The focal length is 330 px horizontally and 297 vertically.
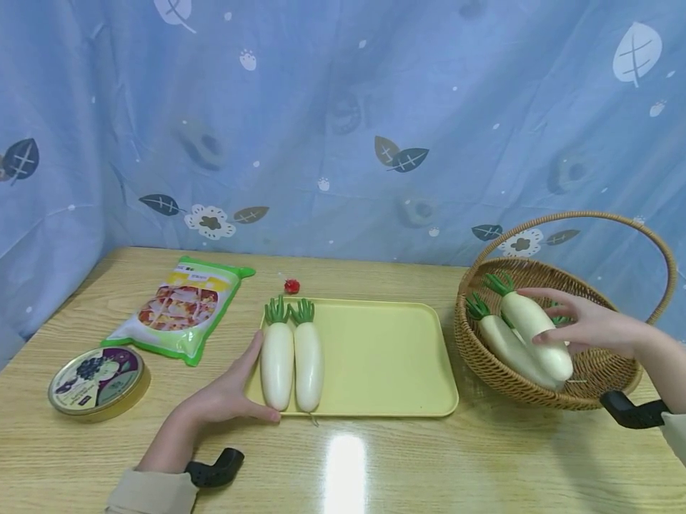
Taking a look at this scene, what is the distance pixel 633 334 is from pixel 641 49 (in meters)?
0.424

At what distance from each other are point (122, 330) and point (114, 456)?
0.601 ft

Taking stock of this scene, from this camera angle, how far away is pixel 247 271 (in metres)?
0.638

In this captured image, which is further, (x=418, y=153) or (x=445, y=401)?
(x=418, y=153)

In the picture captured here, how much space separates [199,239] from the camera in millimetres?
688

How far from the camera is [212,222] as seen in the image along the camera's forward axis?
647mm

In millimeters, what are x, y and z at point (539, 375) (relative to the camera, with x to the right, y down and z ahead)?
(244, 163, 395)

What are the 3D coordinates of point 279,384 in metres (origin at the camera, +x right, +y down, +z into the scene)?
(-0.085, 0.192, 0.460)

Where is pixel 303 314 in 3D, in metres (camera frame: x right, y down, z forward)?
(-0.065, 0.104, 0.555)

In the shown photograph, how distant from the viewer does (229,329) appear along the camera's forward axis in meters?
0.558

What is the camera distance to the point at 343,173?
1.850 ft

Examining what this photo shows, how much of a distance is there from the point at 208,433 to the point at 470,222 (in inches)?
22.24

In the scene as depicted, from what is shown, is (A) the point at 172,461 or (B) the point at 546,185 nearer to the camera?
(A) the point at 172,461

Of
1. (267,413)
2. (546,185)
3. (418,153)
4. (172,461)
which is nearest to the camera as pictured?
(172,461)

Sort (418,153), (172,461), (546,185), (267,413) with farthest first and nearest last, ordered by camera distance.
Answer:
(546,185), (418,153), (267,413), (172,461)

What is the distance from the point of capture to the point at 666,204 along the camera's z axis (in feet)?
1.738

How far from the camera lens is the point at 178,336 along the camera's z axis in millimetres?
512

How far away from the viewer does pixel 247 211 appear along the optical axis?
628mm

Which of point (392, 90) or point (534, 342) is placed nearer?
point (534, 342)

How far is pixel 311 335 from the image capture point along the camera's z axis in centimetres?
51.0

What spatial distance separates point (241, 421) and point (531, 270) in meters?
0.538

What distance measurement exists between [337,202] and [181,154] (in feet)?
0.860

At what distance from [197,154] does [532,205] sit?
0.594m
